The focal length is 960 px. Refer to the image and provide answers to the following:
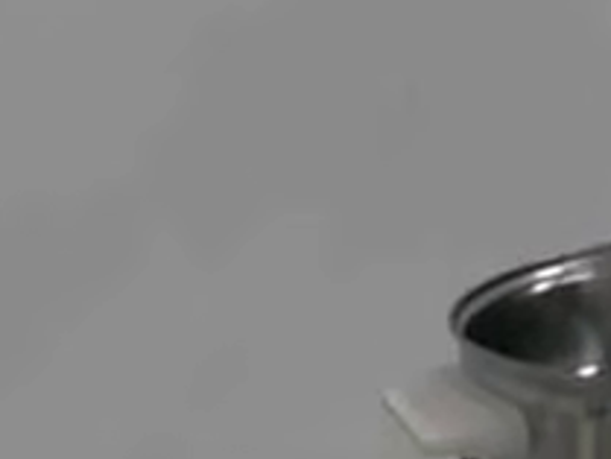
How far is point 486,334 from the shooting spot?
496mm

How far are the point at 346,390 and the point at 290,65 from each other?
246 mm

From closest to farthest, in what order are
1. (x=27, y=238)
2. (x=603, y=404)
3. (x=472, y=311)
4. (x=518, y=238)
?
(x=603, y=404)
(x=472, y=311)
(x=27, y=238)
(x=518, y=238)

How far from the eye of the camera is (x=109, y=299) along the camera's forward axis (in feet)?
2.282

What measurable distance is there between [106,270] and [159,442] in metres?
0.138

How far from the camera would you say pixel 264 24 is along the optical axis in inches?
26.77

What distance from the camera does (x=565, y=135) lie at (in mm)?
727

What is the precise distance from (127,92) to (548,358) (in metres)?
0.339

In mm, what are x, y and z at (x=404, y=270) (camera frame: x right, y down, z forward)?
(74, 31, 725)

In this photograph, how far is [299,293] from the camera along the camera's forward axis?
71.5 cm

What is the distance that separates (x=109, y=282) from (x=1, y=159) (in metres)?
0.114

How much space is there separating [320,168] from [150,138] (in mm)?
123

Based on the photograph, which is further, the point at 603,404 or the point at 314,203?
the point at 314,203

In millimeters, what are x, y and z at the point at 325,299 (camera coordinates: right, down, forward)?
(15, 53, 719)

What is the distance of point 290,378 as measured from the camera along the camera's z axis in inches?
28.56

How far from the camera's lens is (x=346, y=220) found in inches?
28.03

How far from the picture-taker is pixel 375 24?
69.2cm

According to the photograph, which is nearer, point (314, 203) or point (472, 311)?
point (472, 311)

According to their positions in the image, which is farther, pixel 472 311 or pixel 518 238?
pixel 518 238

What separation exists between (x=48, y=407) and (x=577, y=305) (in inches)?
15.27

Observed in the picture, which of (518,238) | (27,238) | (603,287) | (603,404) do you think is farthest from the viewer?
(518,238)

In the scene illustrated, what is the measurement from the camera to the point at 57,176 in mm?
676

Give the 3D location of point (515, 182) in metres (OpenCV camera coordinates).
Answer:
(0.158, -0.034, 0.727)
